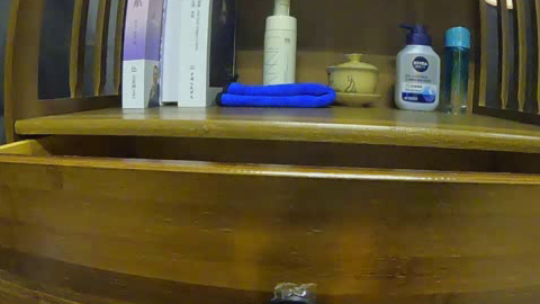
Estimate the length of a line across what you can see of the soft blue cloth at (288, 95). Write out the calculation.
Actual size ~ 13.3 cm
Opposite edges: (221, 94), (334, 96)
Apparent size = sqrt((334 - 221)**2 + (96 - 94)**2) = 113 px
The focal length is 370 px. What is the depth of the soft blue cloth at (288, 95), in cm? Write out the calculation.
Distance from the camera = focal length * actual size / apparent size = 370 * 13.3 / 113 = 43.5 cm
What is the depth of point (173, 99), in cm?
42.5
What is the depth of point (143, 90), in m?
0.378
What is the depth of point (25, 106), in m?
0.267
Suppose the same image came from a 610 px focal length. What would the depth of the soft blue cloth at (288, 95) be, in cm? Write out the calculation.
Distance from the camera = focal length * actual size / apparent size = 610 * 13.3 / 113 = 71.8 cm
